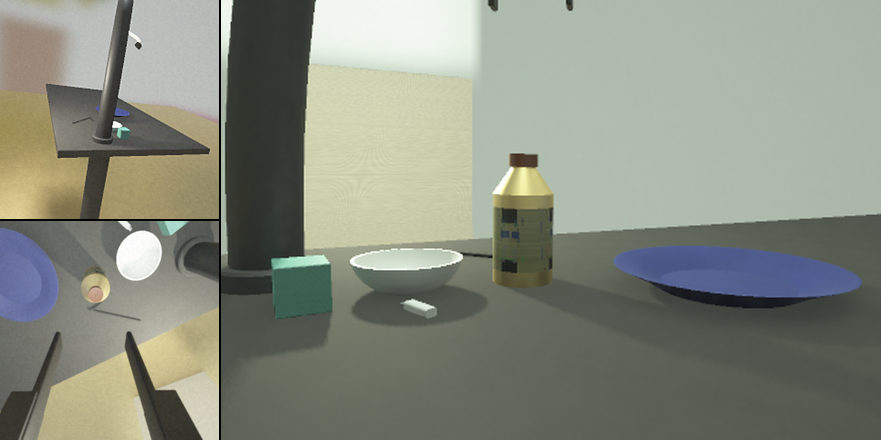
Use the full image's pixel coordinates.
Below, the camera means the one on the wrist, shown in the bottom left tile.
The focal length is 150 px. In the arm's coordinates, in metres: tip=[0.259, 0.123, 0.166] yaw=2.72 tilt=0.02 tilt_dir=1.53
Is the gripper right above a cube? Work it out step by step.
Cube: at (170, 224)
Going straight down, the gripper lands at: (93, 296)
Error right in the picture ≈ 0.163 m
Error up in the picture ≈ 0.122 m
Picture right, in the arm's axes = (cos(yaw), sin(yaw)) = (cos(2.72), sin(2.72)) = (-0.912, 0.409)
Picture up, in the arm's axes = (-sin(yaw), cos(yaw)) = (-0.409, -0.912)
Move = error right · picture right + error up · picture up = 0.163 · (-0.912, 0.409) + 0.122 · (-0.409, -0.912) = (-0.199, -0.045) m
New position = tip + move = (0.259, 0.123) + (-0.199, -0.045) = (0.060, 0.078) m
Distance to move = √((-0.199)² + (-0.045)²) = 0.204 m
Lined up (within 0.02 m)? 0.204 ≥ 0.02, so no
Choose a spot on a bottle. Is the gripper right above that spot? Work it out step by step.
Bottle: at (95, 283)
Going straight down, the gripper lands at: (93, 296)
Error right in the picture ≈ 0.004 m
Error up in the picture ≈ 0.020 m
Picture right, in the arm's axes = (cos(yaw), sin(yaw)) = (cos(2.72), sin(2.72)) = (-0.912, 0.409)
Picture up, in the arm's axes = (-sin(yaw), cos(yaw)) = (-0.409, -0.912)
Move = error right · picture right + error up · picture up = 0.004 · (-0.912, 0.409) + 0.020 · (-0.409, -0.912) = (-0.012, -0.017) m
New position = tip + move = (0.259, 0.123) + (-0.012, -0.017) = (0.247, 0.106) m
Distance to move = √((-0.012)² + (-0.017)²) = 0.021 m
Lined up (within 0.02 m)? 0.021 ≥ 0.02, so no
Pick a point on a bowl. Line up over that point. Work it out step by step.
Bowl: at (139, 255)
Going straight down, the gripper lands at: (93, 296)
Error right in the picture ≈ 0.117 m
Error up in the picture ≈ 0.060 m
Picture right, in the arm's axes = (cos(yaw), sin(yaw)) = (cos(2.72), sin(2.72)) = (-0.912, 0.409)
Picture up, in the arm's axes = (-sin(yaw), cos(yaw)) = (-0.409, -0.912)
Move = error right · picture right + error up · picture up = 0.117 · (-0.912, 0.409) + 0.060 · (-0.409, -0.912) = (-0.131, -0.007) m
New position = tip + move = (0.259, 0.123) + (-0.131, -0.007) = (0.128, 0.116) m
Distance to move = √((-0.131)² + (-0.007)²) = 0.131 m
Lined up already (within 0.02 m)? 0.131 ≥ 0.02, so no
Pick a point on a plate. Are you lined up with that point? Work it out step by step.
Plate: at (10, 274)
Going straight down, the gripper lands at: (93, 296)
Error right in the picture ≈ -0.216 m
Error up in the picture ≈ 0.014 m
Picture right, in the arm's axes = (cos(yaw), sin(yaw)) = (cos(2.72), sin(2.72)) = (-0.912, 0.409)
Picture up, in the arm's axes = (-sin(yaw), cos(yaw)) = (-0.409, -0.912)
Move = error right · picture right + error up · picture up = -0.216 · (-0.912, 0.409) + 0.014 · (-0.409, -0.912) = (0.191, -0.101) m
New position = tip + move = (0.259, 0.123) + (0.191, -0.101) = (0.450, 0.022) m
Distance to move = √(0.191² + (-0.101)²) = 0.216 m
Lined up (within 0.02 m)? 0.216 ≥ 0.02, so no
